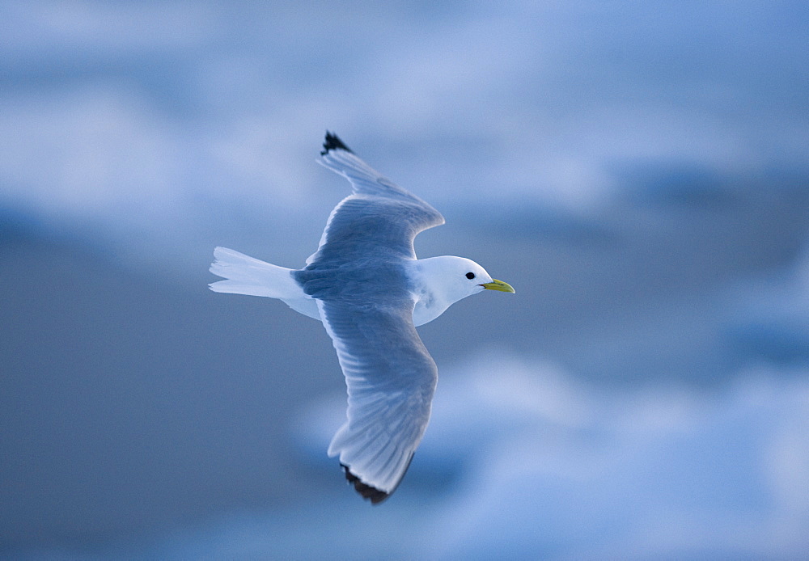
Depth reading at the white bird seen at (368, 313)?
1.30 m
